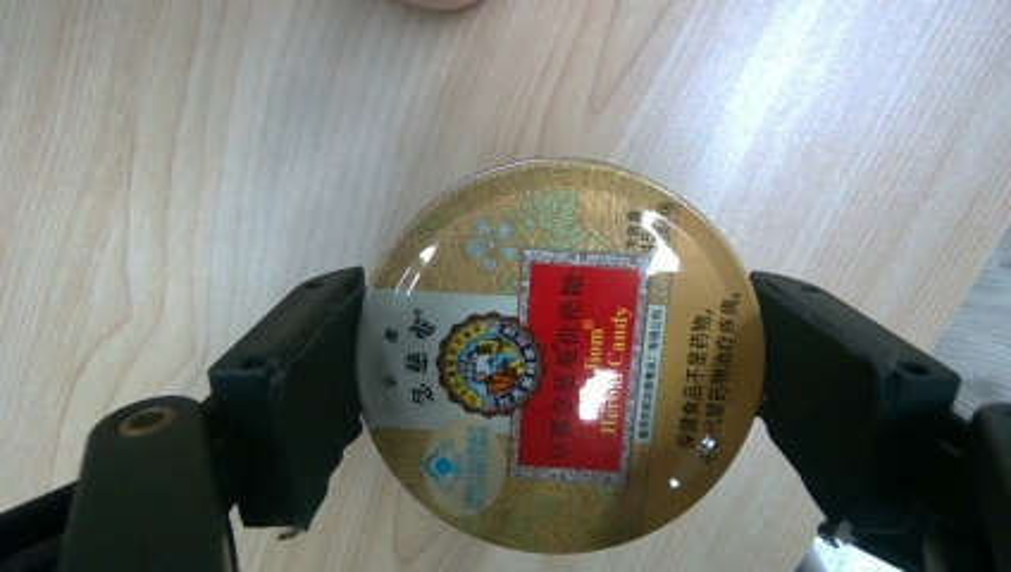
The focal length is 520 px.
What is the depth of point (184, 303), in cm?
17.4
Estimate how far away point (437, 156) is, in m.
0.159
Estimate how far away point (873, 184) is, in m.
0.152
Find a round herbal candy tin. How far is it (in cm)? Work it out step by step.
Pixel: (563, 351)
Edges: (358, 356), (761, 356)
Size in pixels = 761 - 358 = 403 px
Actual size ≈ 6.8 cm
Distance = focal length × actual size / size in pixels = 520 × 6.8 / 403 = 8.8 cm
